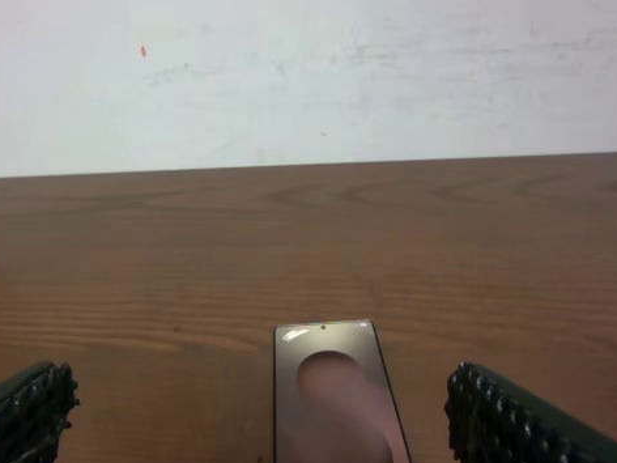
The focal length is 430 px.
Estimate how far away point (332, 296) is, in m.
0.364
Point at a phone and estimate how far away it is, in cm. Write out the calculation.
Pixel: (337, 417)
Endpoints: (275, 396), (392, 395)
Apparent span = sqrt((392 - 275)**2 + (396 - 395)**2) = 117 px
Physical span ~ 7.6 cm
Distance = focal length * physical span / apparent span = 430 * 7.6 / 117 = 27.9 cm
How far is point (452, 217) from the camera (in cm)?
45.1
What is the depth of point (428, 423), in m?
0.259
